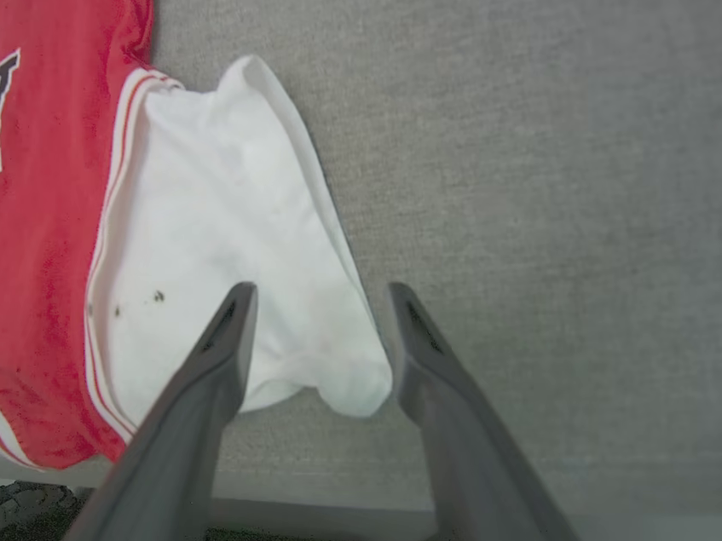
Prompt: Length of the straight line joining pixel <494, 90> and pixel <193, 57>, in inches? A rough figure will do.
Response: about 5 in

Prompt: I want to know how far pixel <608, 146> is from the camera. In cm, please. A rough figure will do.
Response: about 13 cm

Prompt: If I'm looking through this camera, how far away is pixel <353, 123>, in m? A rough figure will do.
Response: about 0.15 m

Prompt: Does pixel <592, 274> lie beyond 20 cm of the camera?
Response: no

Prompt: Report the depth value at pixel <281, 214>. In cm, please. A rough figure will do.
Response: about 14 cm

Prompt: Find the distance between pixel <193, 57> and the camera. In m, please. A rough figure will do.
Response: about 0.17 m

